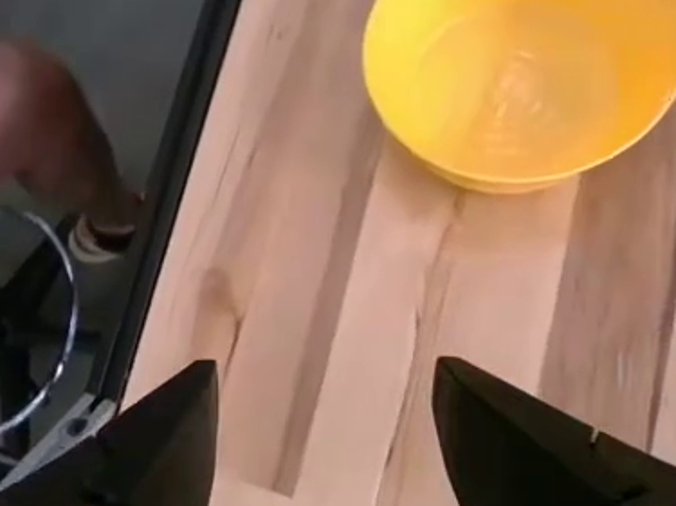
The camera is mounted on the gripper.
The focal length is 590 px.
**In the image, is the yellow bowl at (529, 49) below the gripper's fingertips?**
no

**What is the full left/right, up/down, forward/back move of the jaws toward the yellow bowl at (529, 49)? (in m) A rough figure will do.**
right: 0.10 / up: 0.06 / forward: 0.19

